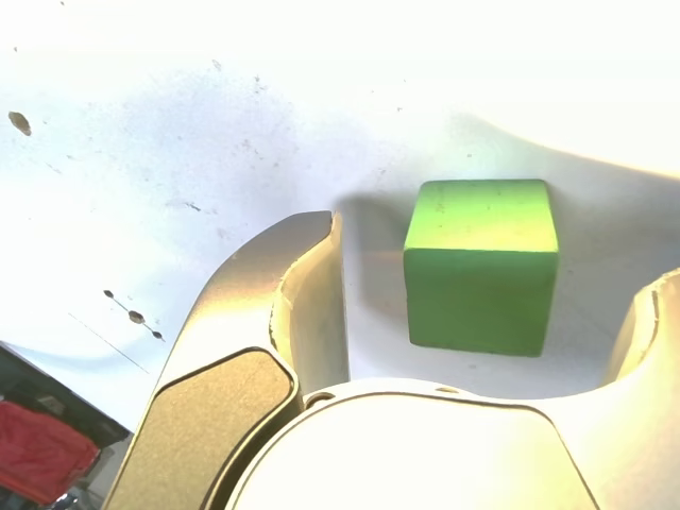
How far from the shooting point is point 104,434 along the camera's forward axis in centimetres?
120.8

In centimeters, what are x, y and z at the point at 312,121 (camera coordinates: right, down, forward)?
(-0.8, -4.6, 14.1)

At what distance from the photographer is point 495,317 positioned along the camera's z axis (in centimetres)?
11.4

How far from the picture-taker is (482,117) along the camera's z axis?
12.5 cm

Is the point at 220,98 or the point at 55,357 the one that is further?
the point at 55,357

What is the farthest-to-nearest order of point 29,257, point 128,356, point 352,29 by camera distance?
point 128,356, point 29,257, point 352,29

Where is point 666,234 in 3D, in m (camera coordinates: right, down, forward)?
(0.105, -0.007, 0.130)

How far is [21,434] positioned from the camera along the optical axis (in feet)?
3.89

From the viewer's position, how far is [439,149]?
135mm

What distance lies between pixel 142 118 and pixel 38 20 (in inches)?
1.81

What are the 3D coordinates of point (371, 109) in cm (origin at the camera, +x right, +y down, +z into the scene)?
(1.1, -4.7, 13.3)

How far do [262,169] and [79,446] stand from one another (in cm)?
145.1

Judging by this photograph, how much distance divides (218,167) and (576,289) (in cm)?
14.4

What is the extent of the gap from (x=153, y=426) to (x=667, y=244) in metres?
0.15

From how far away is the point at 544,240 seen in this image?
0.10 metres

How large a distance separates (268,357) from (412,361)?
141mm

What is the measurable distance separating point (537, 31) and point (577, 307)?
0.327ft

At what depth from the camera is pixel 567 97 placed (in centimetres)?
11.5

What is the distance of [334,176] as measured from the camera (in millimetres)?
152

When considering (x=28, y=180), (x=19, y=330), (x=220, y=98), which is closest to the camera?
(x=220, y=98)

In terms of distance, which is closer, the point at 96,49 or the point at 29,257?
the point at 96,49

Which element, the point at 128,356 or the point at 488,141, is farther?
the point at 128,356

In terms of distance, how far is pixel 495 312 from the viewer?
11.3cm
